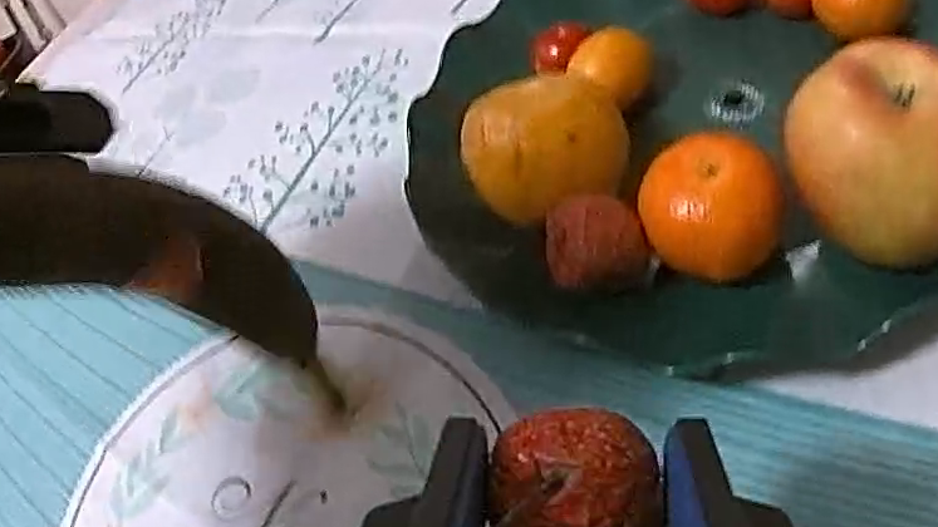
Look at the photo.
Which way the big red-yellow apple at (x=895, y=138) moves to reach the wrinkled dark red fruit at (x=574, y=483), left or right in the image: left.
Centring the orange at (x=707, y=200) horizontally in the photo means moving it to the left.
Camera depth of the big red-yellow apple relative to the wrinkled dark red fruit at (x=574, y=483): farther.
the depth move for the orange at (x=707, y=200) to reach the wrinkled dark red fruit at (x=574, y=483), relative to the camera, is closer
